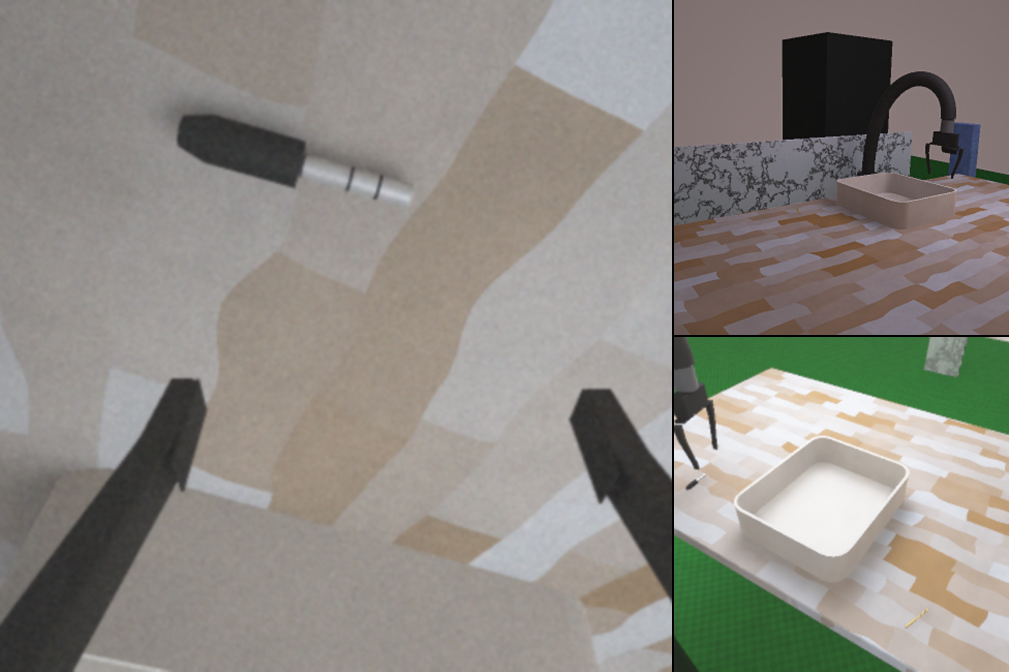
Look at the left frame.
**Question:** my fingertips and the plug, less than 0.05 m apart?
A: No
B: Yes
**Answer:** A: No

